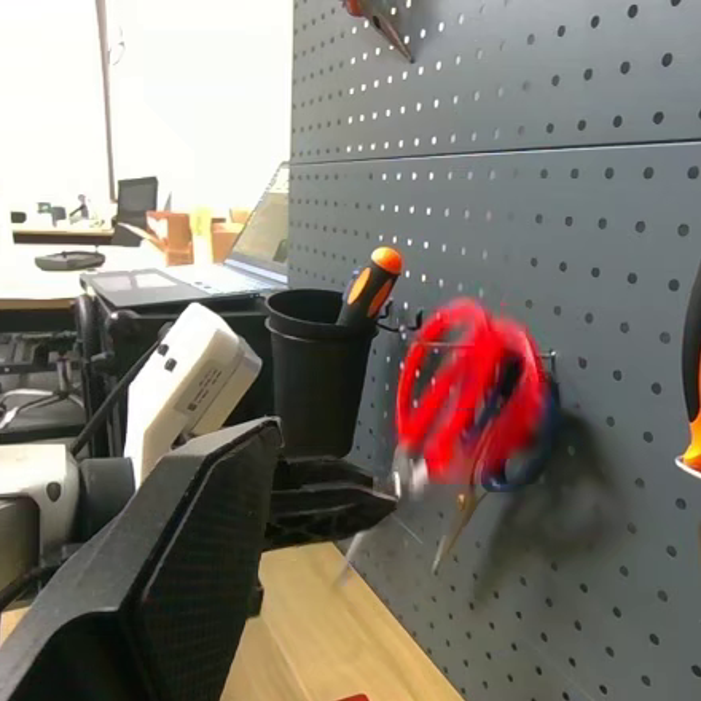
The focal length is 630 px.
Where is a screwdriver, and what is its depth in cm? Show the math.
Location: (370, 290)
Edges: (349, 325), (394, 249)
Size in pixels = sqrt((394 - 349)**2 + (325 - 249)**2) = 88 px
True size ~ 6.1 cm
Depth = focal length * true size / size in pixels = 630 * 6.1 / 88 = 43.7 cm
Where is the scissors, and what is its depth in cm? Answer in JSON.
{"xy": [387, 32], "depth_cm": 45.0}
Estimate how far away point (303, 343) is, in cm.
42.4
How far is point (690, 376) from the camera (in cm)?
22.7
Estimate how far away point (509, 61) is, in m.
0.358
